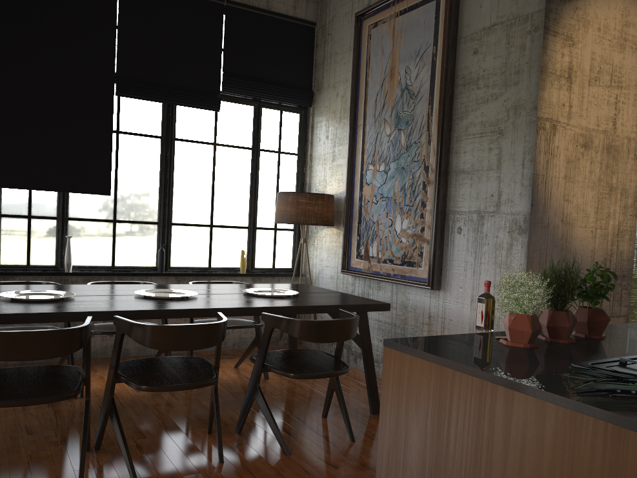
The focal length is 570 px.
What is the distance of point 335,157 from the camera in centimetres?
736

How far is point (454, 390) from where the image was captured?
174cm

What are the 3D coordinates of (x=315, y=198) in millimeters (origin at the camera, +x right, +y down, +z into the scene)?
(-38, -479, 6835)

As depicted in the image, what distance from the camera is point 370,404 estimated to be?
16.7 ft

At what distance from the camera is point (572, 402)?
1.39 meters

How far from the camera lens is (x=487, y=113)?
517 cm

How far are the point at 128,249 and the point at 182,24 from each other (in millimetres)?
2774

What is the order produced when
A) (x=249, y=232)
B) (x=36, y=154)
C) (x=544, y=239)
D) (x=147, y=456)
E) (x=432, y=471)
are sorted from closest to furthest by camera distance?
(x=432, y=471) < (x=147, y=456) < (x=544, y=239) < (x=36, y=154) < (x=249, y=232)

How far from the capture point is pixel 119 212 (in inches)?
265

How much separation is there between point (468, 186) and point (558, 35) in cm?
143

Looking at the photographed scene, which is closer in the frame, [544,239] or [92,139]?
[544,239]

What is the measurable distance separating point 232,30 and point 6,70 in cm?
265

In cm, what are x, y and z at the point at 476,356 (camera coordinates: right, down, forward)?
(51, 38, 184)

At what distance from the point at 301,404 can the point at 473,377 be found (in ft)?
12.6

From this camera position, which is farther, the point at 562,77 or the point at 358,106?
the point at 358,106

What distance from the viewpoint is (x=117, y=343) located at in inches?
148

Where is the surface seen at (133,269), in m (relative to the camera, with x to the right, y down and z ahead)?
(-2.22, 0.37, 6.82)

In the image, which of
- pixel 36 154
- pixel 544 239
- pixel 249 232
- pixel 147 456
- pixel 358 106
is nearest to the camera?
pixel 147 456

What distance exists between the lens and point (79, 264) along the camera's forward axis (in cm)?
654

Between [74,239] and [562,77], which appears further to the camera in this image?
[74,239]

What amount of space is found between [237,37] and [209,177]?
1.79 m

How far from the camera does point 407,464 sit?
1917mm

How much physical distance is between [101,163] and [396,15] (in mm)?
3678
